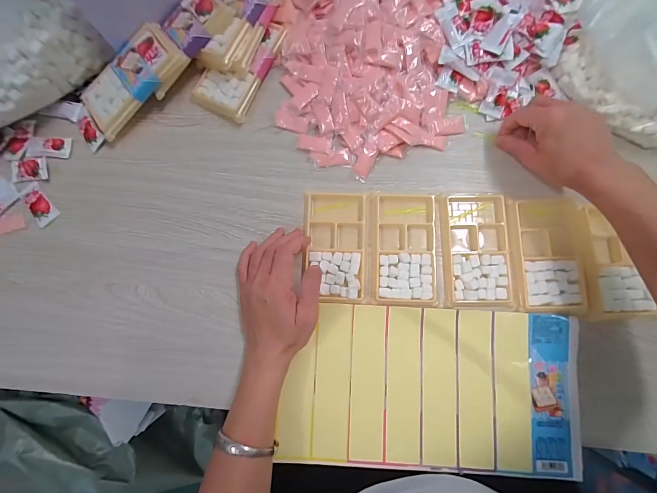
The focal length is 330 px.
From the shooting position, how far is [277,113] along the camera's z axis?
0.428m

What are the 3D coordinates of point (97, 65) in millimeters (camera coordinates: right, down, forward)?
(-303, -238, 435)

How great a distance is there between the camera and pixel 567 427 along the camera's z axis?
36.7cm

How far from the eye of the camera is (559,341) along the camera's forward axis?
14.72 inches

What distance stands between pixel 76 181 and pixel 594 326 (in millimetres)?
653

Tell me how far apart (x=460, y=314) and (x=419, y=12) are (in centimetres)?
37.8

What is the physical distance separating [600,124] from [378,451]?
1.366 feet

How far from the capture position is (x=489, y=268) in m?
0.382

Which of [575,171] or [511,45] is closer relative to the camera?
[575,171]

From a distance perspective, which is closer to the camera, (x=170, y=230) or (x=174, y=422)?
(x=170, y=230)

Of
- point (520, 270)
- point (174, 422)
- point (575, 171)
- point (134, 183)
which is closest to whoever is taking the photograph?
point (575, 171)

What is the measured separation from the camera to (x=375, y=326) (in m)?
0.385

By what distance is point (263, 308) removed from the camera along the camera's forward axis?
0.337 m

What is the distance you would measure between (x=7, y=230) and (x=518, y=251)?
631mm

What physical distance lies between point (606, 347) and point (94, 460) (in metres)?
1.092

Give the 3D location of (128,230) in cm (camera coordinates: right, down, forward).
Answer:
(-25.1, -2.0, 41.6)

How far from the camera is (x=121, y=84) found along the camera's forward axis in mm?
415

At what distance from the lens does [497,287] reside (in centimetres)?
38.2

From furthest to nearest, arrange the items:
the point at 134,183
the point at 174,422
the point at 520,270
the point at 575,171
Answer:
the point at 174,422 → the point at 134,183 → the point at 520,270 → the point at 575,171

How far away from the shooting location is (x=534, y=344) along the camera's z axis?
0.377m

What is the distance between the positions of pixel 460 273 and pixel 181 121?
402 mm

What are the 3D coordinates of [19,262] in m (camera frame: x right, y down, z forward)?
(-0.376, 0.020, 0.403)
